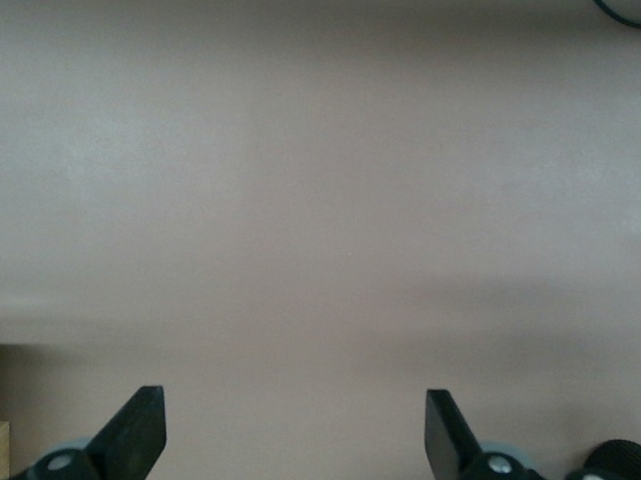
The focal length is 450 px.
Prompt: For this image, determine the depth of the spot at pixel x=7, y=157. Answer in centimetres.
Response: 51.2 cm.

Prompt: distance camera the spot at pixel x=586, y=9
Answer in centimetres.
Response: 50.9 cm.

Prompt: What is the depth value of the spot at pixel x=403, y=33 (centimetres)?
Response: 50.9 cm.

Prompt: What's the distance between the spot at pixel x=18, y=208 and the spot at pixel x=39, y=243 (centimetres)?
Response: 4.6 cm.

